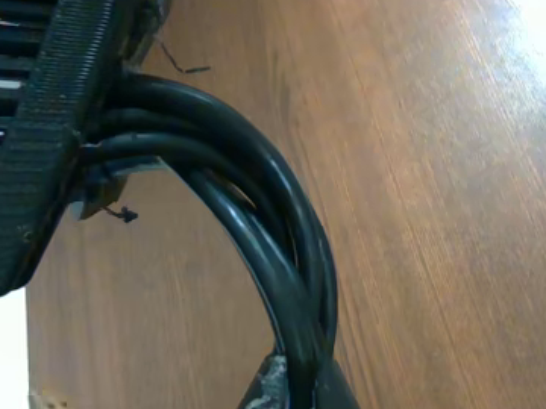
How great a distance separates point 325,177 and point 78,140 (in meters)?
0.39

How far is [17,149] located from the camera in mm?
84

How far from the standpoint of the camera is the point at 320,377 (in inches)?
3.18

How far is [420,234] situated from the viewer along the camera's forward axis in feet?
1.33

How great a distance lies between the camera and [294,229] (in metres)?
0.10

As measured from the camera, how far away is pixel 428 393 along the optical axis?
37.0cm

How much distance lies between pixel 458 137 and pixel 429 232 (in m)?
0.09

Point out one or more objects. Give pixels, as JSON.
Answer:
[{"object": "thin black cables", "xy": [278, 223]}]

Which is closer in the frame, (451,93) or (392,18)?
(451,93)

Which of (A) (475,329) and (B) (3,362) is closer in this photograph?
(A) (475,329)

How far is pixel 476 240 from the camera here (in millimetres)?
382

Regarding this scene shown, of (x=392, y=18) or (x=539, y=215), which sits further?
(x=392, y=18)

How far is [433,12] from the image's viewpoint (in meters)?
0.46

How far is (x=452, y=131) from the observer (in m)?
0.42

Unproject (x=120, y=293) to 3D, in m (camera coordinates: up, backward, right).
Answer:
(-0.100, -0.567, -0.170)

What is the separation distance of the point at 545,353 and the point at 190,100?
0.34 m

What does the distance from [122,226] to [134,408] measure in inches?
8.01

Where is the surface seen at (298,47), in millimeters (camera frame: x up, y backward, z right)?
(169, -530, 28)
